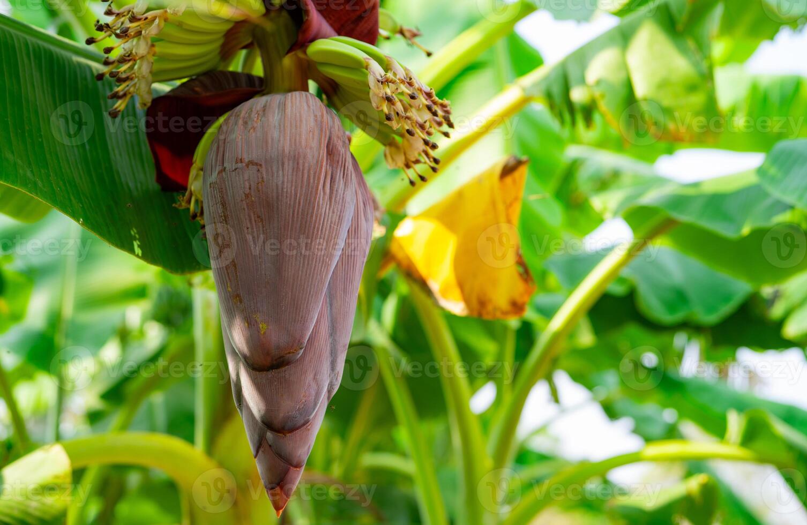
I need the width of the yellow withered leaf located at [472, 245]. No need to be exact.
121 mm
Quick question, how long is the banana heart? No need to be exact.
235 mm
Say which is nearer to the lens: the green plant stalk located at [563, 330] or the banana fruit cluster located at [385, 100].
The banana fruit cluster
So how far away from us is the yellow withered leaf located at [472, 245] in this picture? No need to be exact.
924 mm
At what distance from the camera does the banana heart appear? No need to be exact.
544 mm
